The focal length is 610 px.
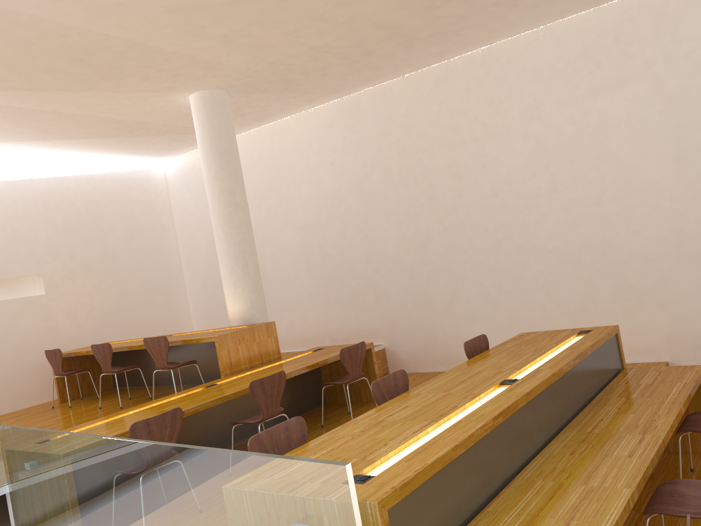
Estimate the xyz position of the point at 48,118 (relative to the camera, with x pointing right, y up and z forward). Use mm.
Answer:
(-3331, 1599, 6705)

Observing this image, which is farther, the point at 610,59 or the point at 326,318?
the point at 326,318

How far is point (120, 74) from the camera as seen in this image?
5.81m

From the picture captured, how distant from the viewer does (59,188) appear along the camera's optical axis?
8373mm

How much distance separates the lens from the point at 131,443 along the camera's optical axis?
2.80m

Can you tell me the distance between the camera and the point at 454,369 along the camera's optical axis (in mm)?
3945

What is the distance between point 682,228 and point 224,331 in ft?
14.3

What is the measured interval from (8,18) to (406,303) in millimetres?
4832

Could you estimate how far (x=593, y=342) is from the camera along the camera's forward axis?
4004 millimetres

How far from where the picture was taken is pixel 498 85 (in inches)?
249

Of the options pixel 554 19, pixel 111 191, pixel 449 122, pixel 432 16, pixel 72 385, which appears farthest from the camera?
pixel 111 191

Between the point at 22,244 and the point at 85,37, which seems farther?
the point at 22,244

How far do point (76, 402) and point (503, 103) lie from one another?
6004 mm

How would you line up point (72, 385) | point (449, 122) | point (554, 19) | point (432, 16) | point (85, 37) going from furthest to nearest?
point (72, 385)
point (449, 122)
point (554, 19)
point (432, 16)
point (85, 37)

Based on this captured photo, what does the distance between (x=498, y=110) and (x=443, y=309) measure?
2.28 metres

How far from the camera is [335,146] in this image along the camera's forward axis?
7.68 m

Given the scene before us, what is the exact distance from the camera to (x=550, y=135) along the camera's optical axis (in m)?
6.06

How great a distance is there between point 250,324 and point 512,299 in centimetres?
278

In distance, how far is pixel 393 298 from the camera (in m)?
7.39

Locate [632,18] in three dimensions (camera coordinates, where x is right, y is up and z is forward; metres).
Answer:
(2.56, 2.22, 5.51)

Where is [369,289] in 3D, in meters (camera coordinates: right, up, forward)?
(0.24, -0.33, 7.59)

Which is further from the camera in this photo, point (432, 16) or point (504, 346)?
point (432, 16)

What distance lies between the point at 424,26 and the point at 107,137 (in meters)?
4.37
